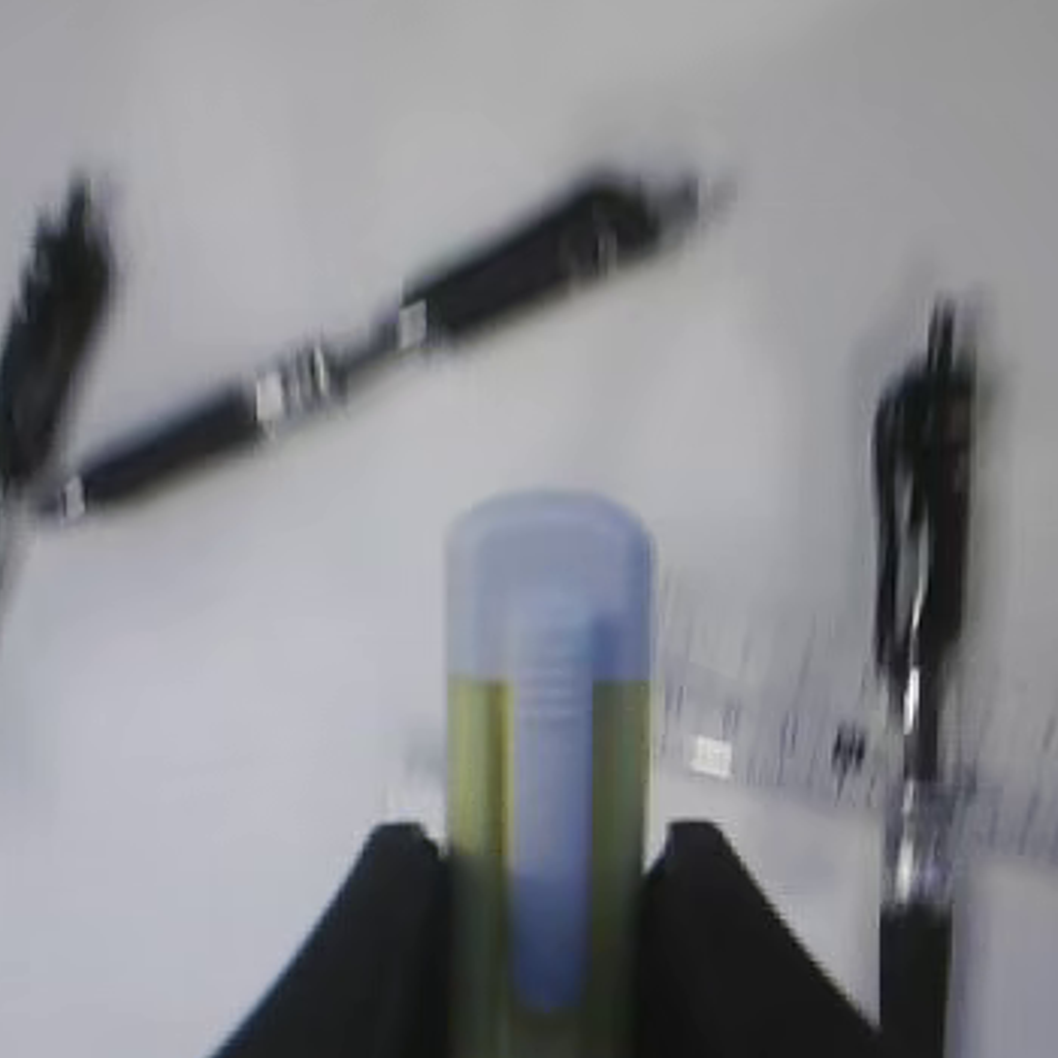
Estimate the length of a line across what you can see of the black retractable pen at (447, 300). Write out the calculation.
Real span ≈ 14.9 cm
Opposite edges: (41, 504), (693, 178)
Span in the image = √((693 − 41)² + (504 − 178)²) = 729 px
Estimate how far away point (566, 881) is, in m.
0.11
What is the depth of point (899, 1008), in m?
0.25
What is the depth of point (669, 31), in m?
0.26
